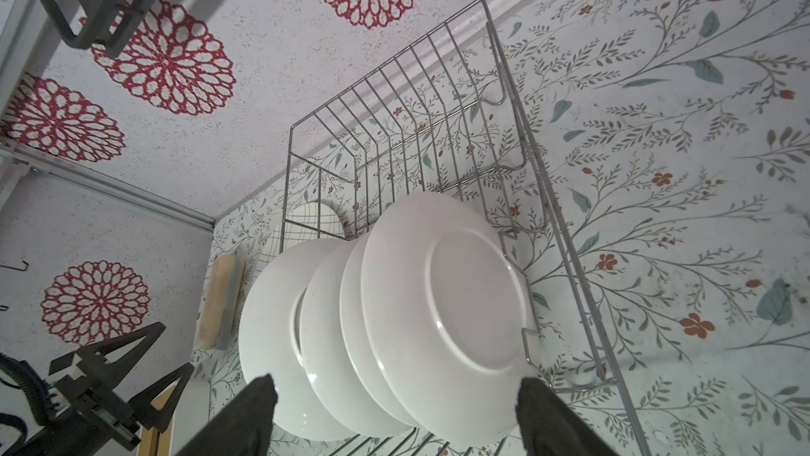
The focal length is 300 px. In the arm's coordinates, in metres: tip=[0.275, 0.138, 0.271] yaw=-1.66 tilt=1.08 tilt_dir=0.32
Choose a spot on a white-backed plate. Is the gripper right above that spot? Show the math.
White-backed plate: at (270, 353)
Spot straight below the gripper: (561, 390)
Error right in the picture ≈ -0.211 m
Error up in the picture ≈ 0.030 m
Picture right, in the arm's axes = (cos(yaw), sin(yaw)) = (cos(-1.66), sin(-1.66)) = (-0.089, -0.996)
Picture up, in the arm's axes = (-sin(yaw), cos(yaw)) = (0.996, -0.089)
Move = error right × picture right + error up × picture up = -0.211 × (-0.089, -0.996) + 0.030 × (0.996, -0.089) = (0.049, 0.207) m
New position = tip + move = (0.275, 0.138) + (0.049, 0.207) = (0.324, 0.345) m
Distance to move = √(0.049² + 0.207²) = 0.213 m
Lined up (within 0.02 m)? 0.213 ≥ 0.02, so no
